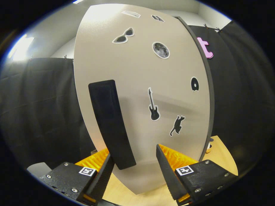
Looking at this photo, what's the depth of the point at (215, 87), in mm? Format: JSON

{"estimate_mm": 661}

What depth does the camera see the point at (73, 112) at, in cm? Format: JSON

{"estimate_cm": 90.0}

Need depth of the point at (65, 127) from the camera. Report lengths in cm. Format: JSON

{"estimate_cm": 79.3}

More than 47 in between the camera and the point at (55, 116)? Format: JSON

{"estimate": false}

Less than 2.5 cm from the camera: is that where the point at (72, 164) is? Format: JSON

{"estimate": false}

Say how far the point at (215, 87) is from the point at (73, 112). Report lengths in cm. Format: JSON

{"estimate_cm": 144.9}

